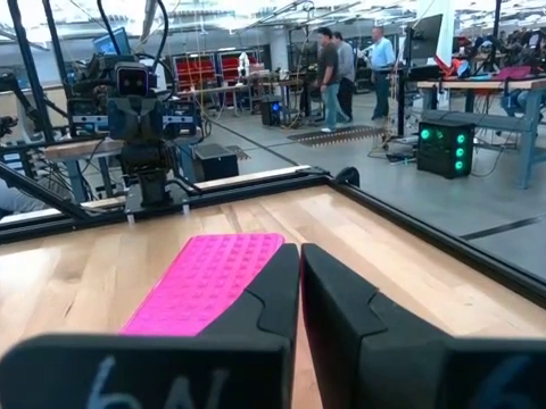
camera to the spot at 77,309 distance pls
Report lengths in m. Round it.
0.43

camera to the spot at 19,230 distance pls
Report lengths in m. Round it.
0.67

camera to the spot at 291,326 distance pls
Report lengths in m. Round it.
0.06

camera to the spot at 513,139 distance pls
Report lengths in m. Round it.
3.71

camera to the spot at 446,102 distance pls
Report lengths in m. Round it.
3.44

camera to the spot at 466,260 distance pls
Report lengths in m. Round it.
0.46

